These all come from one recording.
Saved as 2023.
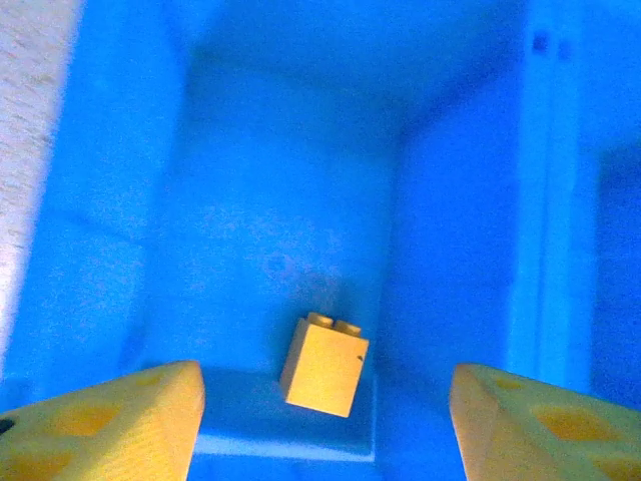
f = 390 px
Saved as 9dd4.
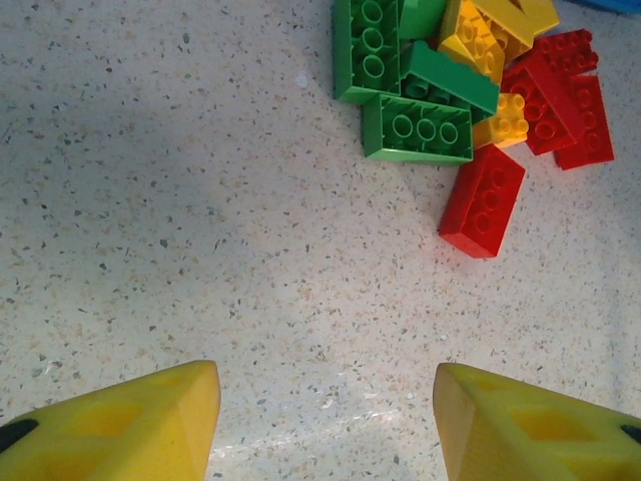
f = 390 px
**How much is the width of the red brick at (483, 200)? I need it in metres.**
Somewhere near 0.039 m.

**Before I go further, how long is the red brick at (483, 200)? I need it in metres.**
That's around 0.068 m.

